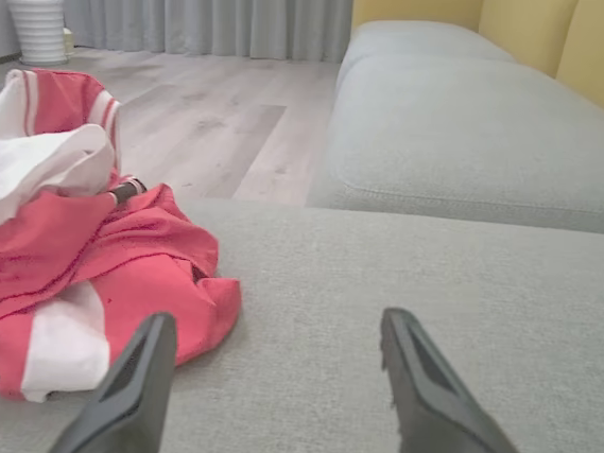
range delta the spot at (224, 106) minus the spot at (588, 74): 43.4 inches
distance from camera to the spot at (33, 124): 13.8 inches
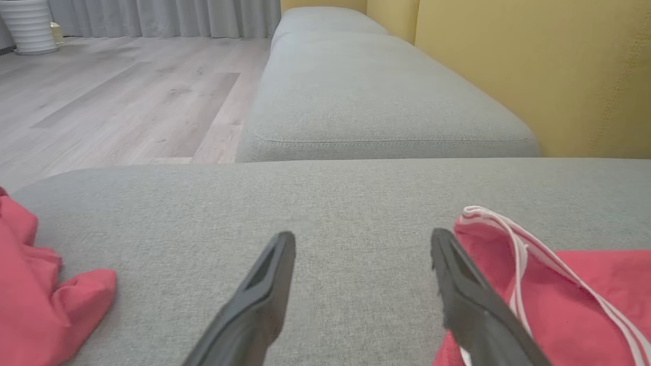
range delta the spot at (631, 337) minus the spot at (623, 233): -5.0 inches
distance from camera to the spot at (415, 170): 15.6 inches
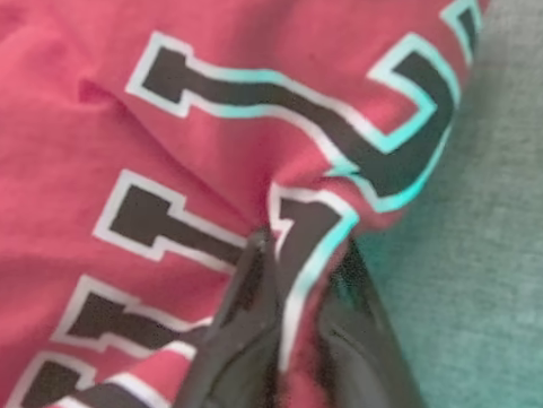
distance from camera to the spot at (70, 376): 3.6 inches
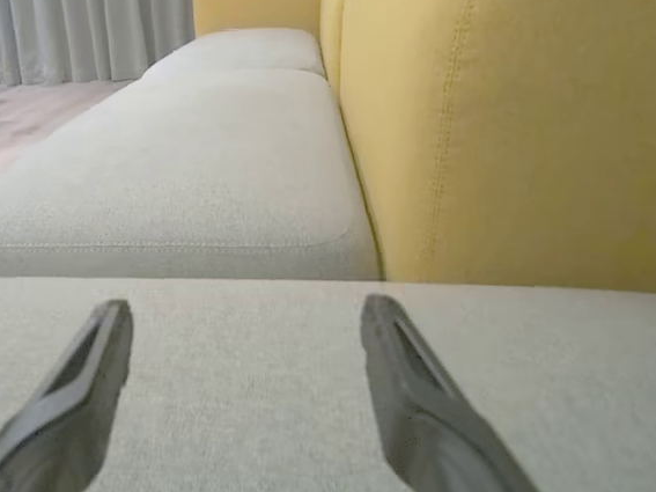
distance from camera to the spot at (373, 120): 31.3 inches
